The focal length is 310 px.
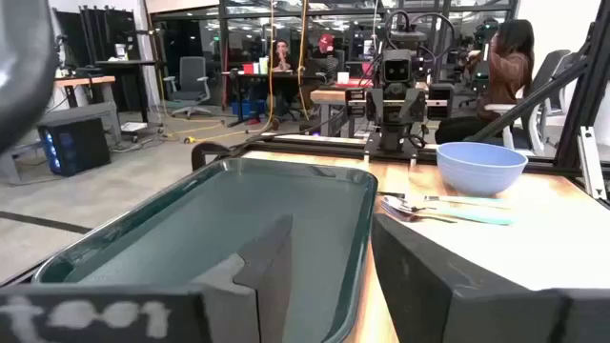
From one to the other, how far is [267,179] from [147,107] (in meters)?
4.75

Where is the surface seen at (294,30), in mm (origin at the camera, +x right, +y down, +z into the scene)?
(-156, -1865, 4002)

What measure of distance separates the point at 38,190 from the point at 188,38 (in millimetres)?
3065

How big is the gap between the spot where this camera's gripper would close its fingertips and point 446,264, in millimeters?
46

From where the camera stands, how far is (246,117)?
193.53 inches

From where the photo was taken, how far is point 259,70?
13.317ft

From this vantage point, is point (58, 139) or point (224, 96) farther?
point (224, 96)

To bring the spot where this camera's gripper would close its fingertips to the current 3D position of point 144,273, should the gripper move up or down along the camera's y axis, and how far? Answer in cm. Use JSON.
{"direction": "down", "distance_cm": 9.8}

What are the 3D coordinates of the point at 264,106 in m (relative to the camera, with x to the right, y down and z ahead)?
(-0.640, -1.026, 4.658)

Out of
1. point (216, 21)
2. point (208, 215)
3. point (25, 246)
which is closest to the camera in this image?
point (208, 215)

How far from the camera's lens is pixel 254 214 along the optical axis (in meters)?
0.49

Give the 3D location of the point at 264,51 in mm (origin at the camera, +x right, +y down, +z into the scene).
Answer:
(-594, -1713, 4309)

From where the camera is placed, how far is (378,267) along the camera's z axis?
3.85 inches

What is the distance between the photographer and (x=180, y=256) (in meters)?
0.39

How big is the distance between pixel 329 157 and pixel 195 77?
4.26m

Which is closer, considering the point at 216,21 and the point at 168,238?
the point at 168,238

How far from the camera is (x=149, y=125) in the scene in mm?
4461

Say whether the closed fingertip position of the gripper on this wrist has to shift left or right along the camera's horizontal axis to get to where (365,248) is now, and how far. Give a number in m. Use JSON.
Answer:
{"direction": "right", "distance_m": 0.065}

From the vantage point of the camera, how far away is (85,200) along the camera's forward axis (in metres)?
2.44

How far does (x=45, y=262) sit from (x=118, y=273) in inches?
3.11

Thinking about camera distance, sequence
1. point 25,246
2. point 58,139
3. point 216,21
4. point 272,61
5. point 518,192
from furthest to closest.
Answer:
1. point 216,21
2. point 272,61
3. point 58,139
4. point 25,246
5. point 518,192

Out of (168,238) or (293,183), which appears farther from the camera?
(293,183)

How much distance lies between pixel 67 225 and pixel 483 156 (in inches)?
97.93

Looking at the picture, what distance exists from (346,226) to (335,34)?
148.23 inches

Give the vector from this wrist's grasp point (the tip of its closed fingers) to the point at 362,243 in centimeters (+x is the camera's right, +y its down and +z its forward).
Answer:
(6.4, 7.2, 29.9)

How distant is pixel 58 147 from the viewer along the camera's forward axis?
2.81 meters

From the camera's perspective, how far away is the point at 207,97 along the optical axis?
454.6 centimetres
